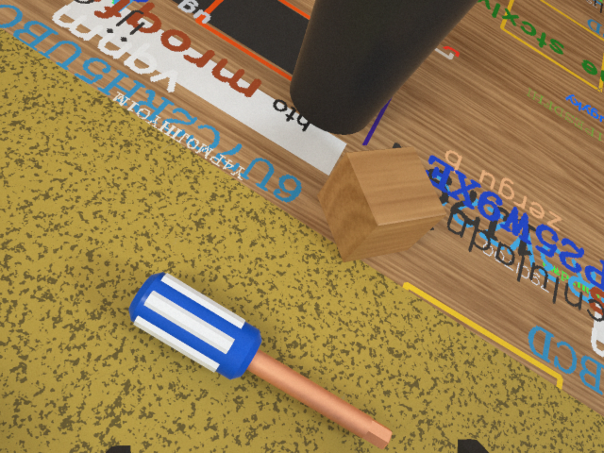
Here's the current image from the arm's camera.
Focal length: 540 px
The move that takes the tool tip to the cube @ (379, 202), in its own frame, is 3.9 centimetres to the right, 5.0 centimetres up and 12.3 centimetres forward.
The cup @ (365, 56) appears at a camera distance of 25.5 centimetres.
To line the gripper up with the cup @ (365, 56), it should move 3.4 centimetres to the right and 11.8 centimetres up.
